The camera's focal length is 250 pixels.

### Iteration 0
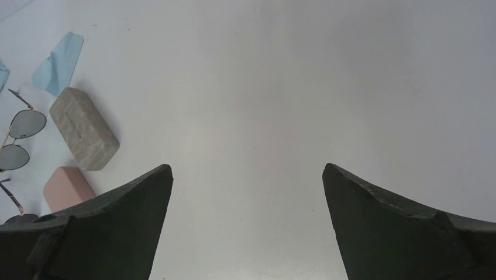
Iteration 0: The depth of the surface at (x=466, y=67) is 26.0cm.
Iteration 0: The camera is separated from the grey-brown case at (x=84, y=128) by 42.0cm.

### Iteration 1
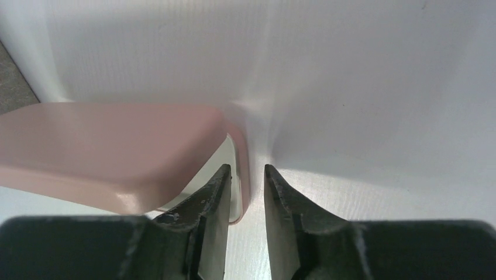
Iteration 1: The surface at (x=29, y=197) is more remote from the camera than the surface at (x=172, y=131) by 16.1cm.
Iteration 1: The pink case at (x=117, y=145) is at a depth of 11.0cm.
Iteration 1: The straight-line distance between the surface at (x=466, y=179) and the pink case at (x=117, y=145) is 16.5cm.
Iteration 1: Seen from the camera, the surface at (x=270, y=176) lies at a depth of 11.9cm.
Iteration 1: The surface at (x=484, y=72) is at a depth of 10.5cm.
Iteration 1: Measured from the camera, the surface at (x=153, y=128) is 12.3cm away.
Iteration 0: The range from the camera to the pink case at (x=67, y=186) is 42.3cm.
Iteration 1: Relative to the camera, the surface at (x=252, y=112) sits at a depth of 14.8cm.
